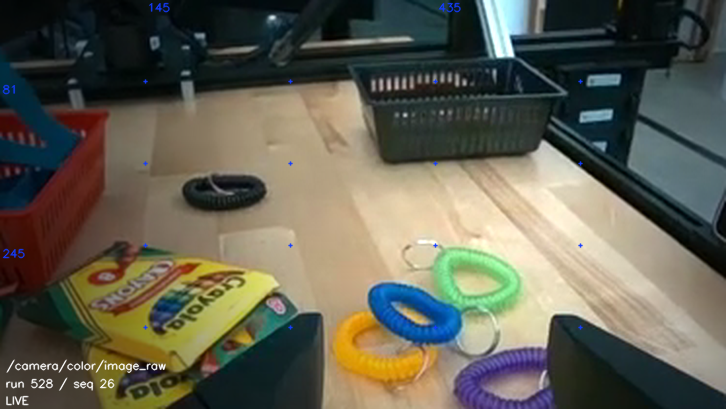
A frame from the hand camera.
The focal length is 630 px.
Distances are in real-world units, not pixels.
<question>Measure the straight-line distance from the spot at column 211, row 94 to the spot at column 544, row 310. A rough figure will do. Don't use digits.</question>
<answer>forty-two centimetres</answer>
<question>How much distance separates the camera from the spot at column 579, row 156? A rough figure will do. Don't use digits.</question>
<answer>fifty-one centimetres</answer>
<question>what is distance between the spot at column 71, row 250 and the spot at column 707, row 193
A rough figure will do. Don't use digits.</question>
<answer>two hundred twenty centimetres</answer>
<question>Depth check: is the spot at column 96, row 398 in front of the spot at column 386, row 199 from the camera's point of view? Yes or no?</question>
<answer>yes</answer>
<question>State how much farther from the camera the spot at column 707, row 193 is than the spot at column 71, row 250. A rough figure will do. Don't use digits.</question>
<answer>one hundred seventy-four centimetres</answer>
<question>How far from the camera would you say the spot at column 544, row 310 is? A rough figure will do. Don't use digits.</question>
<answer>thirty-two centimetres</answer>
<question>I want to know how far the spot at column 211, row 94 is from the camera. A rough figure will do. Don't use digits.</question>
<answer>sixty-three centimetres</answer>
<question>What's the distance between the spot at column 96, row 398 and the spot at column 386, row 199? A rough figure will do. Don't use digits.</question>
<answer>twenty-three centimetres</answer>
